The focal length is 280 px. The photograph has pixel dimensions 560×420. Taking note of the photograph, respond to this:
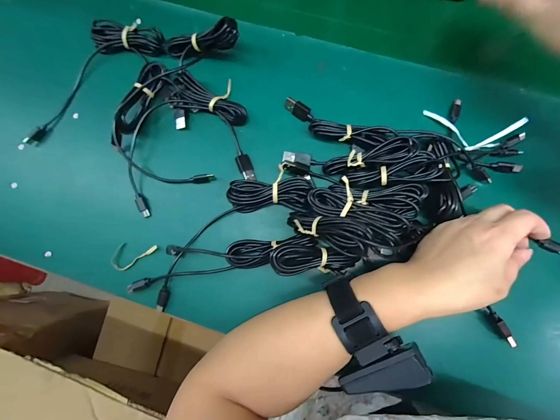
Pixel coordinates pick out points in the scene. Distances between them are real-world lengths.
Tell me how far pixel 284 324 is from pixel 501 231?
7.48 inches

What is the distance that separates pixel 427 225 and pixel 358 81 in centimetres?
18.1

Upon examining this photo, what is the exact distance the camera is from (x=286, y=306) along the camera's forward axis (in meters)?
0.25

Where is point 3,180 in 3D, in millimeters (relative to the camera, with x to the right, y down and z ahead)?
(-368, -39, 368)

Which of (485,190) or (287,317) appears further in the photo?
(485,190)

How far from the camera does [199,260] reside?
0.992 feet

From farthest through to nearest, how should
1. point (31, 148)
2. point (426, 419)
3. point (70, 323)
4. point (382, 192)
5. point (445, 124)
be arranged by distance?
1. point (70, 323)
2. point (31, 148)
3. point (445, 124)
4. point (382, 192)
5. point (426, 419)

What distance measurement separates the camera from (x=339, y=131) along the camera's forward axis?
0.940 ft

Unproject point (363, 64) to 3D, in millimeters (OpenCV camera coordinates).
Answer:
(97, -168, 320)

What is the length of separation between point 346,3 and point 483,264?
37.3cm

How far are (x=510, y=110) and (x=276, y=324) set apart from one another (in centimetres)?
32.7

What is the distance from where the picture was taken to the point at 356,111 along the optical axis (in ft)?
1.08

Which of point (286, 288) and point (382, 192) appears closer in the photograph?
point (382, 192)

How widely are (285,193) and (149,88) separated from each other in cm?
19.7

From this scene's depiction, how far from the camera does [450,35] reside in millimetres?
381

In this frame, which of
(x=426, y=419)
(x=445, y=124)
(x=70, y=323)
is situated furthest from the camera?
(x=70, y=323)

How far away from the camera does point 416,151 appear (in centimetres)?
25.3

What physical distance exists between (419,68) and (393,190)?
15.6 cm

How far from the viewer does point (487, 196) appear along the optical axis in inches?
11.86

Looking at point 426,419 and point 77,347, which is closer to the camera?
point 426,419

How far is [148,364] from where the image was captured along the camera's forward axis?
2.579ft

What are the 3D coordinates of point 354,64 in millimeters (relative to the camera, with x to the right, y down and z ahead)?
(87, -169, 322)

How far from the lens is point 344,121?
33.3 cm
